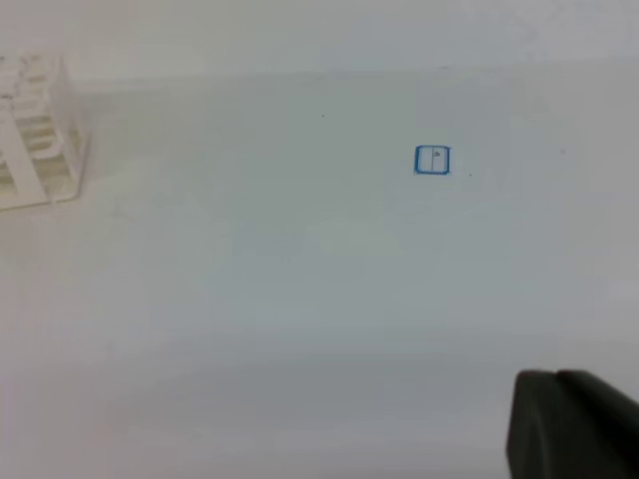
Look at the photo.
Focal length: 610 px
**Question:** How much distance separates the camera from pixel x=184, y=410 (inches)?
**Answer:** It's about 11.6 in away.

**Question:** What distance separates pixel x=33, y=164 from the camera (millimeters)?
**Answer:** About 398 mm.

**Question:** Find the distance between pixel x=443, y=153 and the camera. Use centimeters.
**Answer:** Looks like 47.2 cm.

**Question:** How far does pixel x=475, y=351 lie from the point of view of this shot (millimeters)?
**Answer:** Around 326 mm.

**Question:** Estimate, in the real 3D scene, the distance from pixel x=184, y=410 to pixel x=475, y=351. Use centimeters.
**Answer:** It's about 15.4 cm.

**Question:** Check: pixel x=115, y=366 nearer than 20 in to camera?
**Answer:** yes

